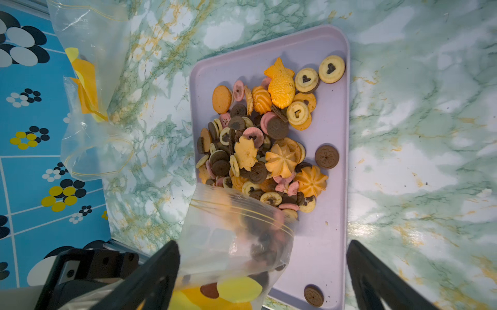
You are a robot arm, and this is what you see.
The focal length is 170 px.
> Which side of the fingers is the lilac tray at [316, 266] on, and how far over? Round it.
9 cm to the right
> If I want the jaws centered on the lilac tray at [316, 266] vertically in the wrist view, how far up or down do I go? Round it.
17 cm down
> If the end effector travels 20 cm straight along where it's pointed, does it stop short of the lilac tray at [316, 266]?
no
